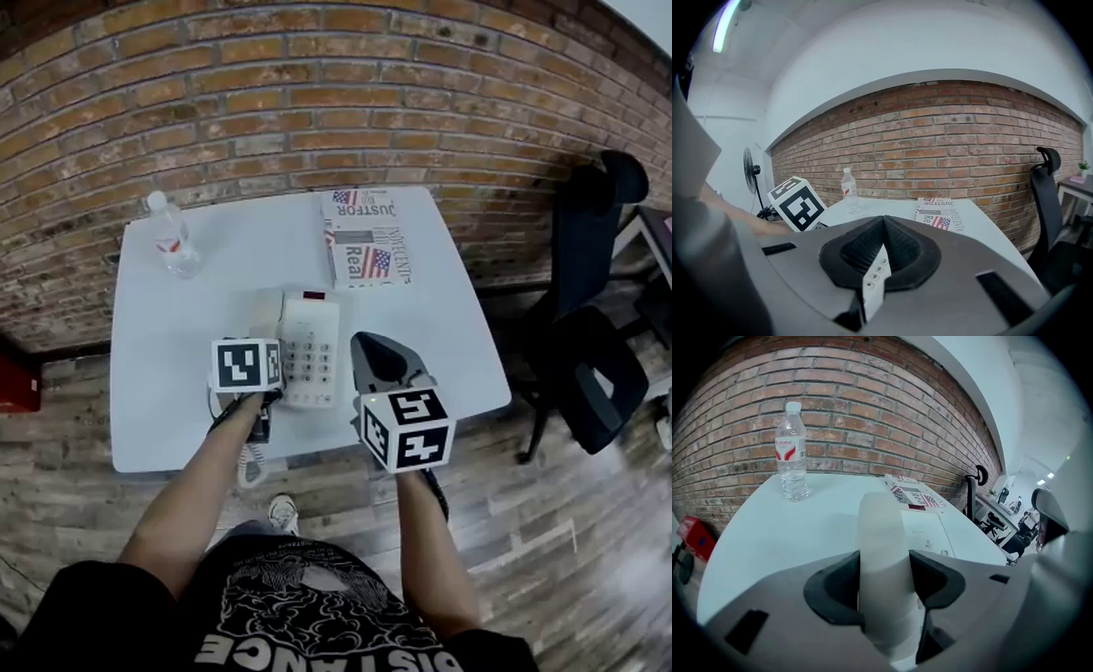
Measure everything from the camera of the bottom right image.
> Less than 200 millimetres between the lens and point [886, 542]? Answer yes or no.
yes
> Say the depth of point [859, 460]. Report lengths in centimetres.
~41.5 centimetres
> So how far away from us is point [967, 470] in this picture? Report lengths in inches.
~30.7 inches
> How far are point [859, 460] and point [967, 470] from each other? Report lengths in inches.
~39.8 inches
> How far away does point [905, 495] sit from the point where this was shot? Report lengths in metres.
~0.314 metres
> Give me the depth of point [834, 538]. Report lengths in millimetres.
~172 millimetres
